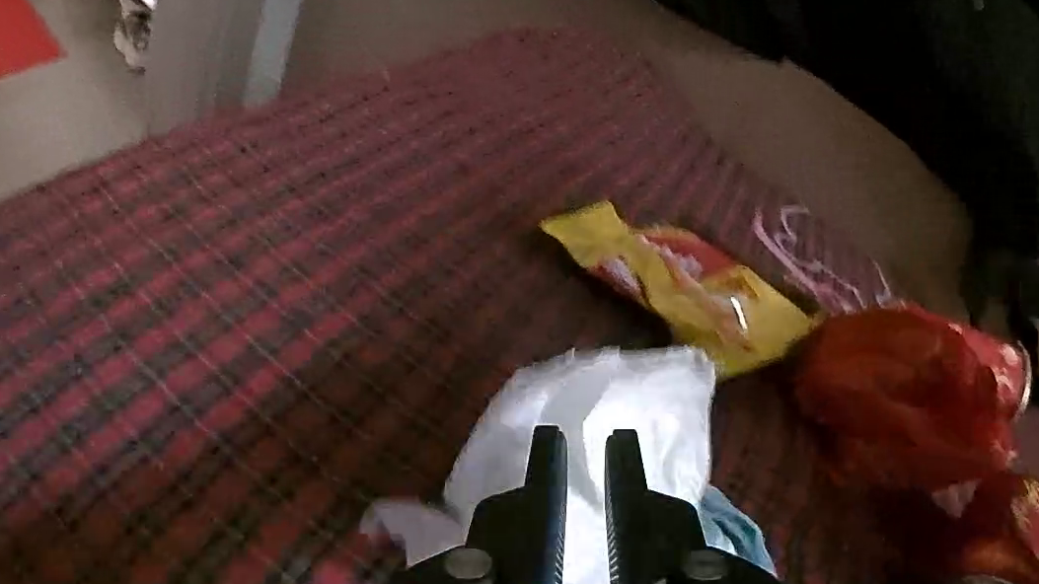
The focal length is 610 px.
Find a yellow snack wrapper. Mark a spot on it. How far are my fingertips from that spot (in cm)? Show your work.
Where the fingertips would meet: pixel (580, 442), depth ≈ 13.1 cm
Yellow snack wrapper: pixel (679, 290), depth ≈ 24.8 cm
Forward = object depth - fingertip depth = 24.8 - 13.1 = 11.7 cm
Right of the fingertips ≈ 4.0 cm
Down from the fingertips ≈ -3.2 cm
Straight-line distance = √(forward² + right² + down²) = √(11.7² + 4.0² + (-3.2)²) = 12.8 cm
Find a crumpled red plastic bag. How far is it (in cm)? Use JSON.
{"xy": [906, 389], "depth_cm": 20.1}
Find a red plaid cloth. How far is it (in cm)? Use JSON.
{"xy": [185, 329], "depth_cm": 15.2}
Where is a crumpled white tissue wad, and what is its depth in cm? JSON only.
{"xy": [639, 399], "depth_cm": 13.4}
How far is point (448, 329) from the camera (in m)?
0.204
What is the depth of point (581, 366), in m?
0.136
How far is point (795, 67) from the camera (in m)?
0.438
